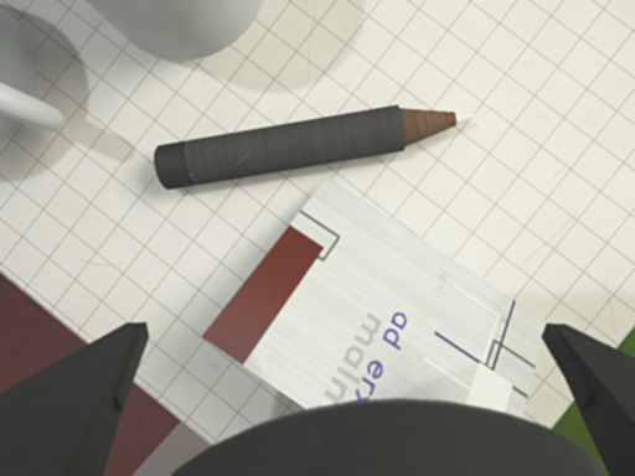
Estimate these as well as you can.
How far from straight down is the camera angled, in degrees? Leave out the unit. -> 3
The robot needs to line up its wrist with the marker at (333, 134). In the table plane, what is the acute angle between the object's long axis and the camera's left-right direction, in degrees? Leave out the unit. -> 9
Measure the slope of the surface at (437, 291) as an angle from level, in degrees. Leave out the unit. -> 38
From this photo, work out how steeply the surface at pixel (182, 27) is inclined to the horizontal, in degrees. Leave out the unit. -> 90
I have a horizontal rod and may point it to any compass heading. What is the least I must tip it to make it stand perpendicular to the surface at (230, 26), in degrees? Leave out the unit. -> 0
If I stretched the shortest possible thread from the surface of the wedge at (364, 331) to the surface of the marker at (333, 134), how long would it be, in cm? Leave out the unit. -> 0.7
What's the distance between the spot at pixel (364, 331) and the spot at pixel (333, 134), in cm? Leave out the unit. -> 7.7
